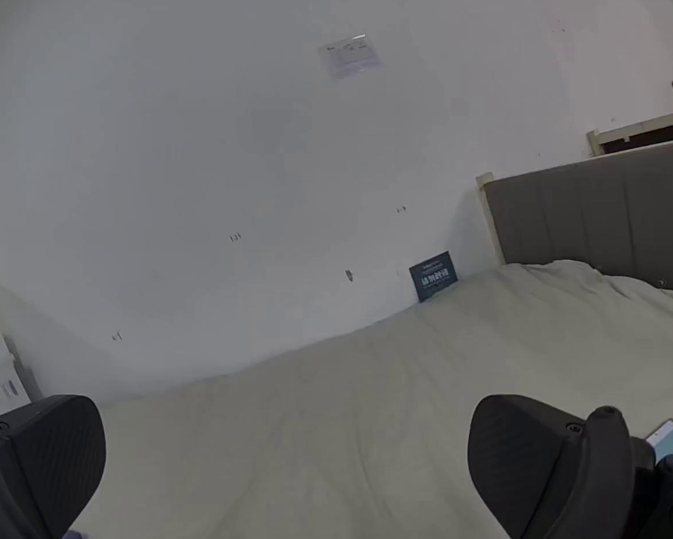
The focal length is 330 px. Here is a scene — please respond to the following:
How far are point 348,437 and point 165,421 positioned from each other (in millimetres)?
599

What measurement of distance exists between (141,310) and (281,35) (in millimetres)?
1248

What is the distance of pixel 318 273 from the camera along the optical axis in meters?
1.20

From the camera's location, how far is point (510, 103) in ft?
3.99

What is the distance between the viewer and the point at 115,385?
1.15m

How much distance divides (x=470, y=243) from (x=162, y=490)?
1.28 m

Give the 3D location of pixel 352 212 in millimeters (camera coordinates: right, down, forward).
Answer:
(61, -206, 1188)

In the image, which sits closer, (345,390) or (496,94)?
(345,390)

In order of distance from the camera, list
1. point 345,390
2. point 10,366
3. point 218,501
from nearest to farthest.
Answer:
point 218,501 → point 345,390 → point 10,366

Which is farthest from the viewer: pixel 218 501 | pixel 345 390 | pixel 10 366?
pixel 10 366

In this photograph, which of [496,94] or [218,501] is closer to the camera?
[218,501]

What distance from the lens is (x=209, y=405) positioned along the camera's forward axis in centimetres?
88.3

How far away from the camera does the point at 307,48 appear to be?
1.09m

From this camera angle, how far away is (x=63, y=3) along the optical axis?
877 mm

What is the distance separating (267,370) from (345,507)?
26.99 inches

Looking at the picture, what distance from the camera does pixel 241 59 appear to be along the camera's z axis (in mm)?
1064

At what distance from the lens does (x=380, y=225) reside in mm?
1206

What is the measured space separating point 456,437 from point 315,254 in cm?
83.0

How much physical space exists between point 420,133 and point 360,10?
1.940 feet

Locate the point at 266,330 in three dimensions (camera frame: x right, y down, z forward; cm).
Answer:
(-25.9, 23.1, 119.5)

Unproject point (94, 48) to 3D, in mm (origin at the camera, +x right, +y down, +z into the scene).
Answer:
(-1060, -999, 960)

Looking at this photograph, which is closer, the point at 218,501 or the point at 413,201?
the point at 218,501

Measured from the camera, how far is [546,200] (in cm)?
80.4
